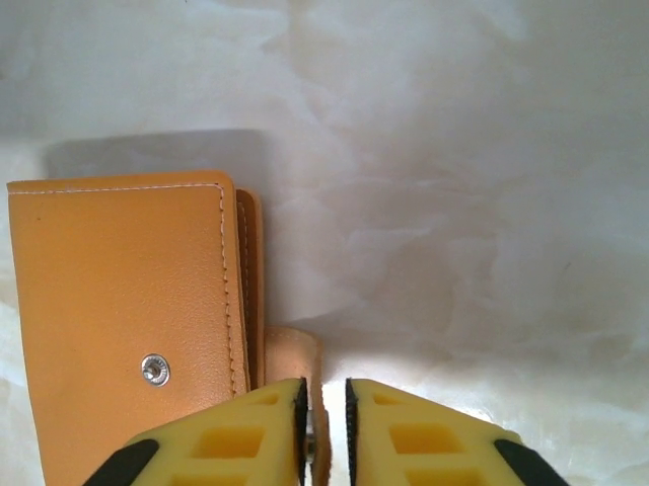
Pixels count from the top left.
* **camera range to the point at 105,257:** 10.4 centimetres
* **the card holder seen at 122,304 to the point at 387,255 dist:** 7.1 centimetres
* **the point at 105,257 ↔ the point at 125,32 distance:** 6.5 centimetres
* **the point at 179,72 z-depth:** 11.2 centimetres
